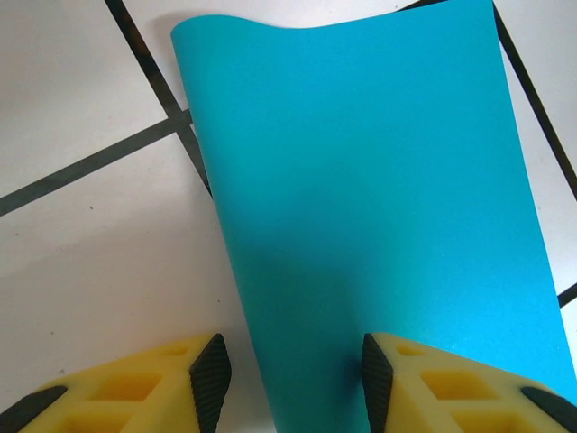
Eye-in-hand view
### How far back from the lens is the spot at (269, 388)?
In this image, the depth of the spot at (269, 388) is roughly 0.095 m.

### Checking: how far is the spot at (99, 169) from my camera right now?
Measured from the camera, the spot at (99, 169) is 0.090 m away.

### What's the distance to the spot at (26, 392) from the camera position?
The distance from the camera to the spot at (26, 392) is 0.086 m.

